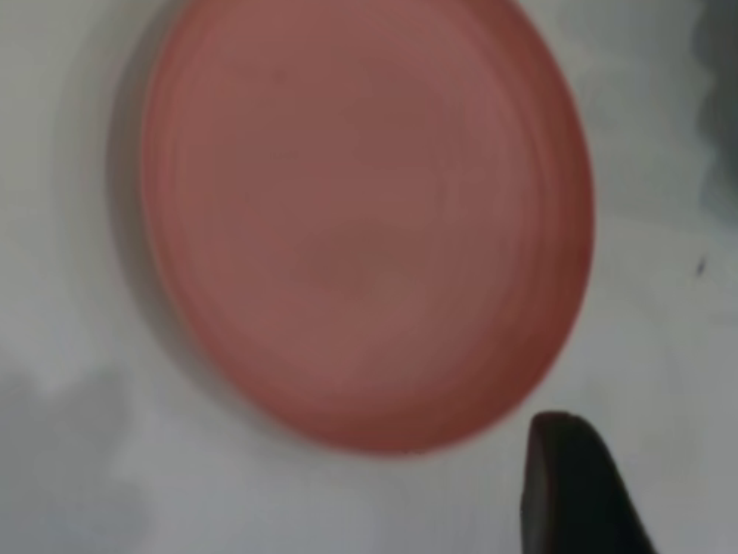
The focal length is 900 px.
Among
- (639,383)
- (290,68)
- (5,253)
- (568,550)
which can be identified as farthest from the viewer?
(639,383)

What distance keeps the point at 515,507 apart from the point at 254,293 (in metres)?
0.147

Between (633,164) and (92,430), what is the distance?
0.926 ft

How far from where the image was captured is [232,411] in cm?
32.1

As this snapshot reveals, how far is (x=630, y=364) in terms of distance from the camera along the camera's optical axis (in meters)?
0.425

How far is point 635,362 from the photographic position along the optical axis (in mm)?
427

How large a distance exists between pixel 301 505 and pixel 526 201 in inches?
6.37

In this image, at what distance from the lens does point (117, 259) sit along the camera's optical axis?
0.306 meters

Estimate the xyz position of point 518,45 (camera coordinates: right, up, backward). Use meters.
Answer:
(0.065, 0.101, -0.398)

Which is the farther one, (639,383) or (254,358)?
(639,383)

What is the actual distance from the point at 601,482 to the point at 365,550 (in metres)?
0.251

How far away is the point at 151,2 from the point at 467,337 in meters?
0.178

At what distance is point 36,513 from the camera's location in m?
0.283

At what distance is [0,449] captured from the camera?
28.0cm

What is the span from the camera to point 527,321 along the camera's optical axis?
38.2 centimetres

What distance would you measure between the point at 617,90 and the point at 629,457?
0.173 metres

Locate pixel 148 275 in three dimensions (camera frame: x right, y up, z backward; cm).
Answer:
(-7.6, 0.1, -31.0)

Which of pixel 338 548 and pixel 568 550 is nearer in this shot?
pixel 568 550

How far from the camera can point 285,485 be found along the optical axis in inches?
12.94

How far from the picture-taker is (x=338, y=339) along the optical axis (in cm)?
34.5

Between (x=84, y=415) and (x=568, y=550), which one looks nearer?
(x=568, y=550)

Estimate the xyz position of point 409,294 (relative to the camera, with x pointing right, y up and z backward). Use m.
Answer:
(0.016, -0.007, -0.364)

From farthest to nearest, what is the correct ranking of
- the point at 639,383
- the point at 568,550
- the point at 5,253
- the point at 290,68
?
the point at 639,383, the point at 290,68, the point at 5,253, the point at 568,550
